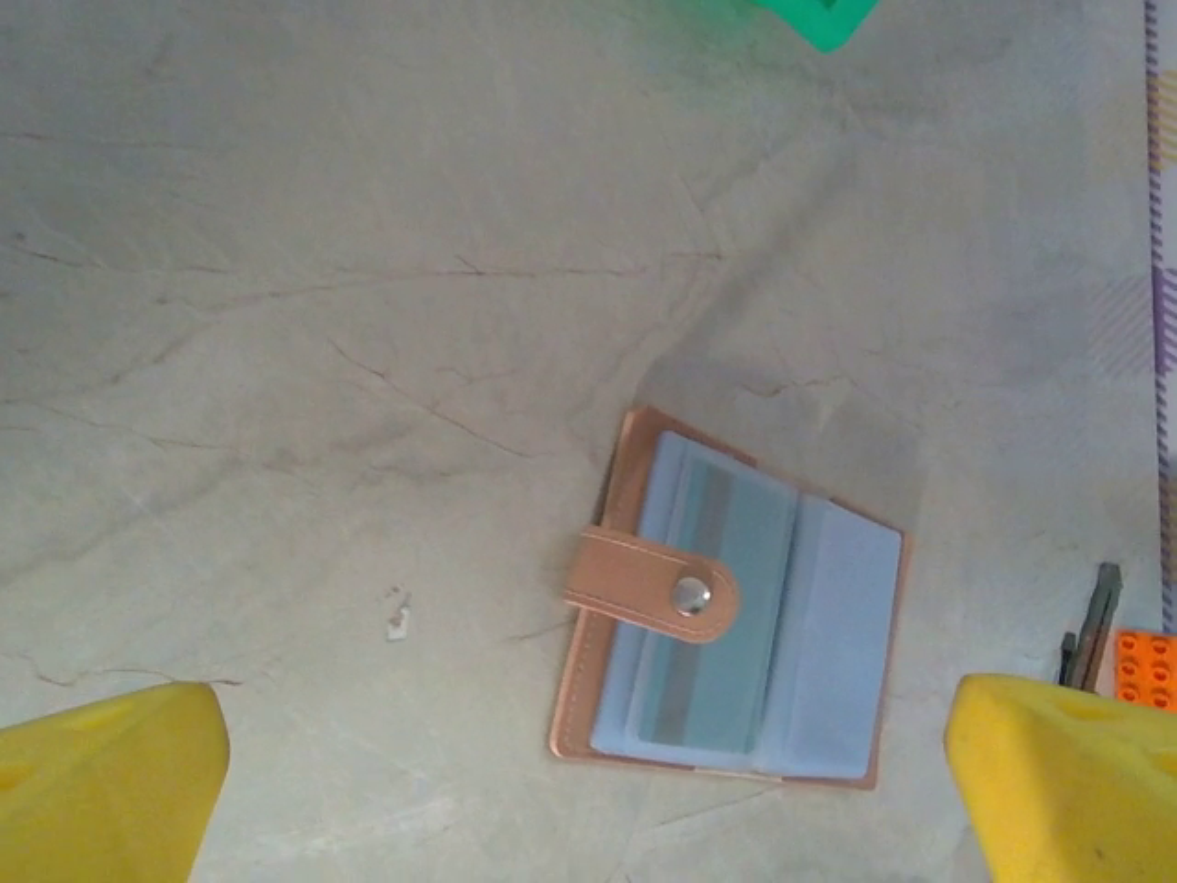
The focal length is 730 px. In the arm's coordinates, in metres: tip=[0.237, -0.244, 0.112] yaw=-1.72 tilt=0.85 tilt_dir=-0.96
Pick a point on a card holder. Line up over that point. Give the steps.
Card holder: at (835, 644)
Spot straight below the gripper: (323, 628)
Error right in the image ≈ 0.180 m
Error up in the image ≈ -0.023 m
Image right, in the arm's axes = (cos(yaw), sin(yaw)) = (cos(-1.72), sin(-1.72)) = (-0.149, -0.989)
Image up, in the arm's axes = (-sin(yaw), cos(yaw)) = (0.989, -0.149)
Move = error right × image right + error up × image up = 0.180 × (-0.149, -0.989) + (-0.023) × (0.989, -0.149) = (-0.050, -0.175) m
Goal = tip + move = (0.237, -0.244) + (-0.050, -0.175) = (0.187, -0.419) m
Distance to move = √((-0.050)² + (-0.175)²) = 0.182 m
Lined up before moving (within 0.02 m)? 0.182 ≥ 0.02, so no
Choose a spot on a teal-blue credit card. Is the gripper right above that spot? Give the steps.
Teal-blue credit card: at (734, 685)
Spot straight below the gripper: (323, 628)
Error right in the image ≈ 0.127 m
Error up in the image ≈ -0.029 m
Image right, in the arm's axes = (cos(yaw), sin(yaw)) = (cos(-1.72), sin(-1.72)) = (-0.149, -0.989)
Image up, in the arm's axes = (-sin(yaw), cos(yaw)) = (0.989, -0.149)
Move = error right × image right + error up × image up = 0.127 × (-0.149, -0.989) + (-0.029) × (0.989, -0.149) = (-0.048, -0.121) m
Goal = tip + move = (0.237, -0.244) + (-0.048, -0.121) = (0.189, -0.365) m
Distance to move = √((-0.048)² + (-0.121)²) = 0.130 m
Lined up (within 0.02 m)? 0.130 ≥ 0.02, so no
